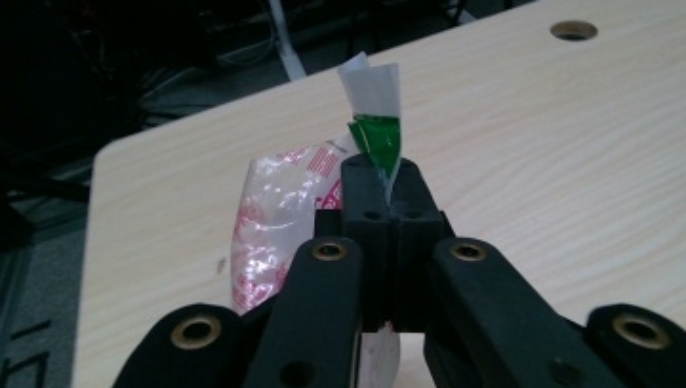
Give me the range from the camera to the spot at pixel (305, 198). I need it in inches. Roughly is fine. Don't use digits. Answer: five inches
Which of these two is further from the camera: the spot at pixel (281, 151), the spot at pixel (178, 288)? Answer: the spot at pixel (281, 151)
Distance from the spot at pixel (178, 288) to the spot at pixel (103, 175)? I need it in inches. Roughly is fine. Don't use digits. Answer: seven inches
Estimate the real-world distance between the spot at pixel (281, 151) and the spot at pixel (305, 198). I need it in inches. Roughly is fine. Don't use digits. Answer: eleven inches
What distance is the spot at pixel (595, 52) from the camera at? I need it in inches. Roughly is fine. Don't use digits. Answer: seventeen inches
